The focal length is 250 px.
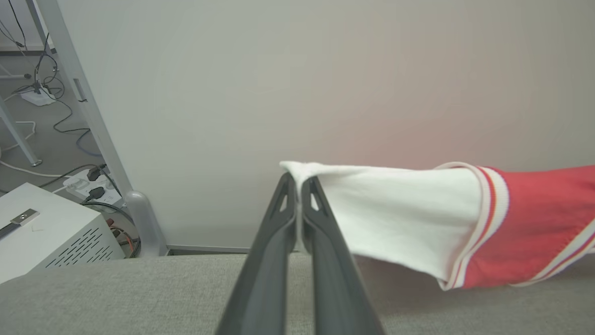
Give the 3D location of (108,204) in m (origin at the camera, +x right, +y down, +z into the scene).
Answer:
(-0.511, 0.101, 0.643)

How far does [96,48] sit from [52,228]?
14.33 inches

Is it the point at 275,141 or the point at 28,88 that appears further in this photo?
the point at 28,88

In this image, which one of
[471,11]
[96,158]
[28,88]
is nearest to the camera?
[471,11]

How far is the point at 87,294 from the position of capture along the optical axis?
18.2cm

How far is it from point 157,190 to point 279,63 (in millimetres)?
298

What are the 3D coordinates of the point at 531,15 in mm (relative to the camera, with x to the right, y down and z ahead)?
(250, -162, 253)

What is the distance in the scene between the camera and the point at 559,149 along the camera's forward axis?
0.362m

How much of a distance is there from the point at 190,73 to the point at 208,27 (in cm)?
5.8

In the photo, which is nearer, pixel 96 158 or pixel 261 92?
pixel 261 92

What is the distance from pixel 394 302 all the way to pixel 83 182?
86.0 cm

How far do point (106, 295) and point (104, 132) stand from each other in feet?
0.843

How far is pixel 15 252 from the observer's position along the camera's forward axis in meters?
0.373

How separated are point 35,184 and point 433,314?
105.2 cm

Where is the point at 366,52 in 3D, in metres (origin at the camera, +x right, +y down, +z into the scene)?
(0.077, -0.130, 0.276)

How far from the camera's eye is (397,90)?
0.305m

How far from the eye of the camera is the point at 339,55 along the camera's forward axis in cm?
27.7

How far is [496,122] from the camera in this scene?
0.334 meters

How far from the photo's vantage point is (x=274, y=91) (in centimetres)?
30.3

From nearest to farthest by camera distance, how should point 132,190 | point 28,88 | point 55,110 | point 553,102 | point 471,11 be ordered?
point 471,11 → point 553,102 → point 132,190 → point 55,110 → point 28,88

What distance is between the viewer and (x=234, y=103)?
312mm

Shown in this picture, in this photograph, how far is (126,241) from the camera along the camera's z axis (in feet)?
1.881
